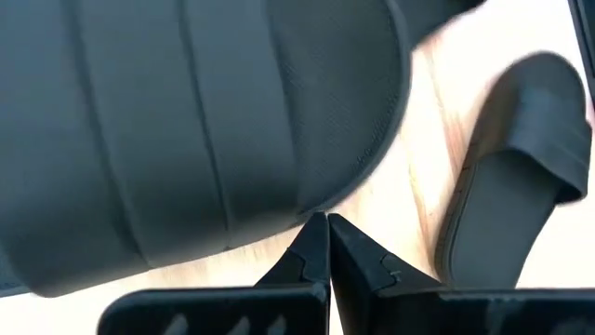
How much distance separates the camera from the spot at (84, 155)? Roughly 16.1 cm from the viewpoint.
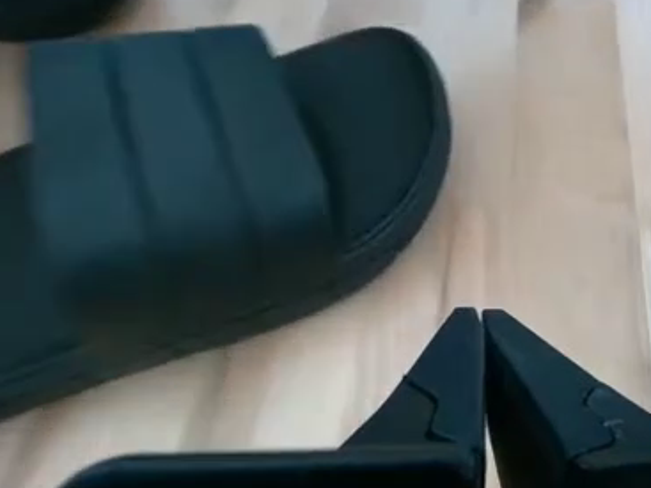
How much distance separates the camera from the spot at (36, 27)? Roughly 29.0 cm from the viewpoint.
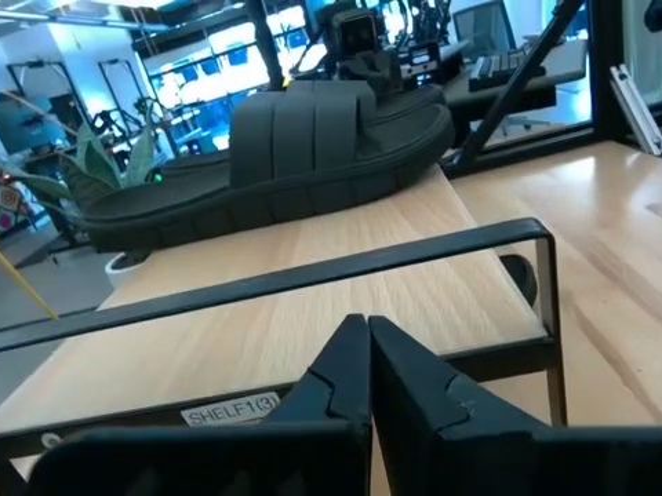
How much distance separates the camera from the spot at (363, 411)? Roughly 6.2 cm from the viewpoint.
